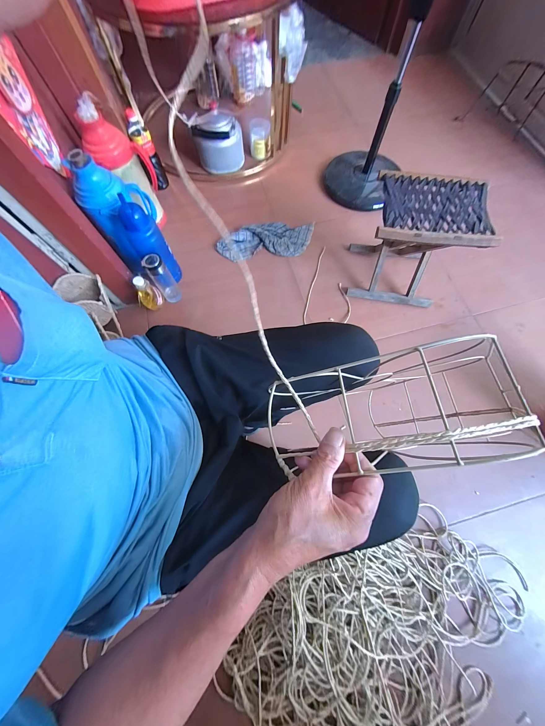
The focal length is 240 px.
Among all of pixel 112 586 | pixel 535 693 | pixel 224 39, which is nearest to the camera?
pixel 112 586

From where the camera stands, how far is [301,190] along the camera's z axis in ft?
3.860

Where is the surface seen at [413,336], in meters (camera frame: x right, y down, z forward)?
(0.507, -0.096, 0.866)

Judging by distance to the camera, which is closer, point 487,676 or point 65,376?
point 65,376

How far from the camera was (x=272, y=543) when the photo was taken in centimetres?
20.0

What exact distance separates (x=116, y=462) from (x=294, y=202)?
1280 mm

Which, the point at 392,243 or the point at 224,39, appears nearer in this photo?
the point at 392,243

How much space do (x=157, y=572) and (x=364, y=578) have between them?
55.5 centimetres

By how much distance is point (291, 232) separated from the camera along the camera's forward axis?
101.3 centimetres

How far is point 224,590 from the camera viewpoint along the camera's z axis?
0.648 ft

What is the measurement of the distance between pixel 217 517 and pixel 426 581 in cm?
65.9

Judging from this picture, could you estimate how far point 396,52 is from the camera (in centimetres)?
138.9

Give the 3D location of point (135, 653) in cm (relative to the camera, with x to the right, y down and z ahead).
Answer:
(-12.0, 25.5, 21.1)

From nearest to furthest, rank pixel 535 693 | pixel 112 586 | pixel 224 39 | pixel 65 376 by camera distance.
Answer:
pixel 65 376, pixel 112 586, pixel 535 693, pixel 224 39

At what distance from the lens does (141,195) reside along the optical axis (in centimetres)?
77.5

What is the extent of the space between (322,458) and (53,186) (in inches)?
31.36

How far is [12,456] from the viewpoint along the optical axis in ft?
0.569

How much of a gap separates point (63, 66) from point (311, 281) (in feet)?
3.243

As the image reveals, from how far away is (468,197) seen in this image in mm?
681

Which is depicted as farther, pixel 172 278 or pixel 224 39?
pixel 224 39

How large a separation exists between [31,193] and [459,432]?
2.873 feet

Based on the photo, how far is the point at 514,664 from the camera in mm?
565

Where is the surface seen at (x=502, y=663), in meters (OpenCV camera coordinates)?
(0.544, 0.713, 0.569)
